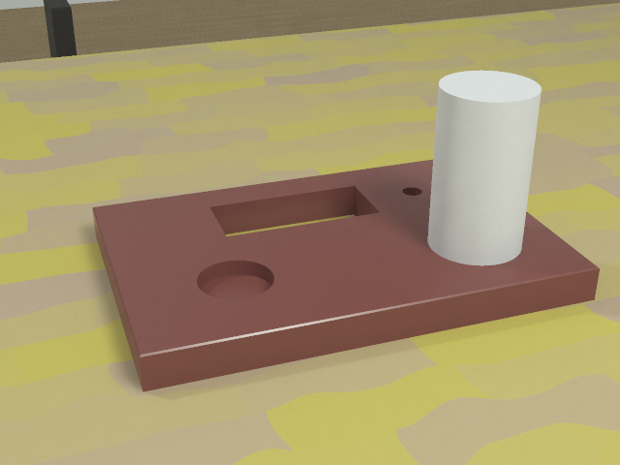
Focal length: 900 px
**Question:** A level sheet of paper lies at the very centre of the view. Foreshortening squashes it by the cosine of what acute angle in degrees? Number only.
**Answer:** 63

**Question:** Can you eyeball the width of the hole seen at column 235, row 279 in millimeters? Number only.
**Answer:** 25

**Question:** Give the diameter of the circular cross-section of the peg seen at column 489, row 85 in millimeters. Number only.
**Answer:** 32

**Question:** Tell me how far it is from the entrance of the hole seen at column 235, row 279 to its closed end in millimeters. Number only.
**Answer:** 5

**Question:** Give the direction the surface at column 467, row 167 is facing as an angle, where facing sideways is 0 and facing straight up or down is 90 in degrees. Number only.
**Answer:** 0

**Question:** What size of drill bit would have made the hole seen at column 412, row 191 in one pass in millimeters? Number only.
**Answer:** 8

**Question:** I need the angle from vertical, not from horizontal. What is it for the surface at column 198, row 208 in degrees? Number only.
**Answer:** 90

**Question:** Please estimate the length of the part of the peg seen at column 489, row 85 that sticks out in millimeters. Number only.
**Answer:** 57

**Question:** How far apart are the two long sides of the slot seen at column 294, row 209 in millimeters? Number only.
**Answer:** 25

